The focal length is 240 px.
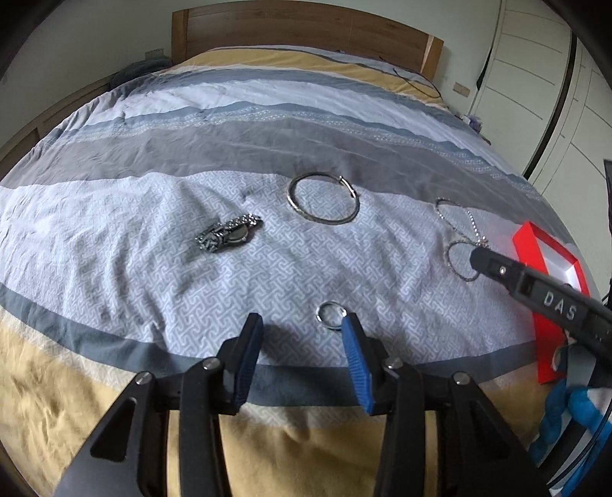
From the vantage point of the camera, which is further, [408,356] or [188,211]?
[188,211]

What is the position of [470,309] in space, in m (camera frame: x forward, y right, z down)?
(0.160, 0.144, 0.045)

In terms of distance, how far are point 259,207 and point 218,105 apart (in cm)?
33.7

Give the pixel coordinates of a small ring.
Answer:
(330, 314)

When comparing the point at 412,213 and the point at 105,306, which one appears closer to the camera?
the point at 105,306

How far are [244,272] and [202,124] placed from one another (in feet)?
0.97

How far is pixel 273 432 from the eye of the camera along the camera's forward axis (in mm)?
96

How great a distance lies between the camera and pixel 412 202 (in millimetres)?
235

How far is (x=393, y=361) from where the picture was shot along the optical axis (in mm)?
76

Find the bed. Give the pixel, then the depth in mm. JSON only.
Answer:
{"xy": [191, 161], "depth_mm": 233}

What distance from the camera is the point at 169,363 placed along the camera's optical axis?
0.11 metres

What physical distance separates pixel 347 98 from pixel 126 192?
0.56 m

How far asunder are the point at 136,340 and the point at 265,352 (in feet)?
0.27

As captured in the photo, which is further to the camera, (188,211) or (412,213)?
(412,213)

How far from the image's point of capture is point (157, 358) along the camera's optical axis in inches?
4.28

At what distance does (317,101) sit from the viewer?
1.402ft

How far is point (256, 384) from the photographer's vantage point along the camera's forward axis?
111 mm

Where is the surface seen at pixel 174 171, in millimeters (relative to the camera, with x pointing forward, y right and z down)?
(221, -143, -96)

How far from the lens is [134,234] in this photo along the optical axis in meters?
0.15
